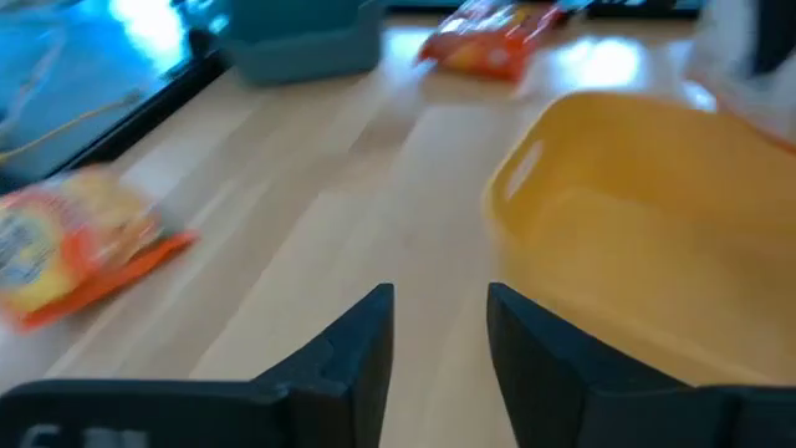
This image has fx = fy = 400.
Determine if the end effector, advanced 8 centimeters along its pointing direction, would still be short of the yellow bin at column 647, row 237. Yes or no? yes
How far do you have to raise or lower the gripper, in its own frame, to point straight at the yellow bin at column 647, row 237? 4.1 centimeters down
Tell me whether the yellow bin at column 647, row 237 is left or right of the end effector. right
